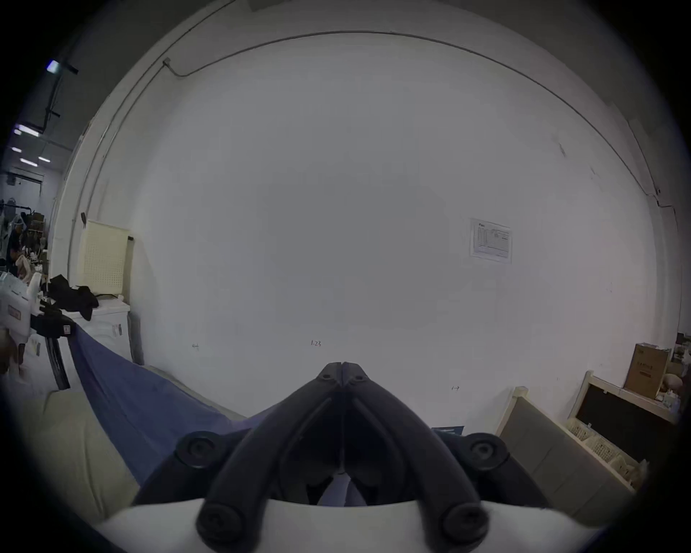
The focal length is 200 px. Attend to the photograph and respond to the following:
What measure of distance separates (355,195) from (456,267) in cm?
48.9

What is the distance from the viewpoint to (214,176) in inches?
33.20

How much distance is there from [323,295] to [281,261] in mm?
216

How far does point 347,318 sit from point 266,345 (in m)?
0.365

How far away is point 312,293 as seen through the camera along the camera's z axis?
77.4 cm

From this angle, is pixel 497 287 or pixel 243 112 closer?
pixel 497 287

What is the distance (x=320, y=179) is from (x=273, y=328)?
64.2cm

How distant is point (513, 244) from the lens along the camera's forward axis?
27.27 inches

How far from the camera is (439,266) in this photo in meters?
0.728

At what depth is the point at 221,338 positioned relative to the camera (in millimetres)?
809

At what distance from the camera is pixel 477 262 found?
2.334 ft

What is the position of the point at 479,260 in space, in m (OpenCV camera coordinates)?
(0.538, -0.066, 0.711)

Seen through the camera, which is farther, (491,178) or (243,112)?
(243,112)

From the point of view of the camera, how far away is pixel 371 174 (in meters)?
0.764

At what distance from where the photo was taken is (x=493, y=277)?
70.1 centimetres

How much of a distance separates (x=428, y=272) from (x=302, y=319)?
1.699 ft

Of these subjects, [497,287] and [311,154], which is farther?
[311,154]

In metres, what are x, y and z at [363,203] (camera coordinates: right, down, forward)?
(0.070, -0.286, 0.764)

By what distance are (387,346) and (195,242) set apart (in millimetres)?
1019

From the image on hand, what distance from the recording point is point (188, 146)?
87.9cm

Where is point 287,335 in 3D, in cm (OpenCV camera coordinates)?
(-23.2, 23.5, 77.7)
